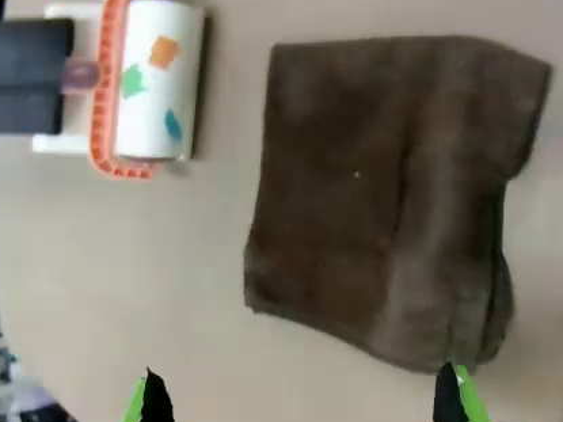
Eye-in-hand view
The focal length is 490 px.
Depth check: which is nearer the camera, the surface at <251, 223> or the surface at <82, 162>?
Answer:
The surface at <251, 223>
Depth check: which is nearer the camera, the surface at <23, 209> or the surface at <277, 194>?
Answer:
The surface at <277, 194>
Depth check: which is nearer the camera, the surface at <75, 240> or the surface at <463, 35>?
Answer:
The surface at <463, 35>
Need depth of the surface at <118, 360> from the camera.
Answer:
Approximately 44.2 cm
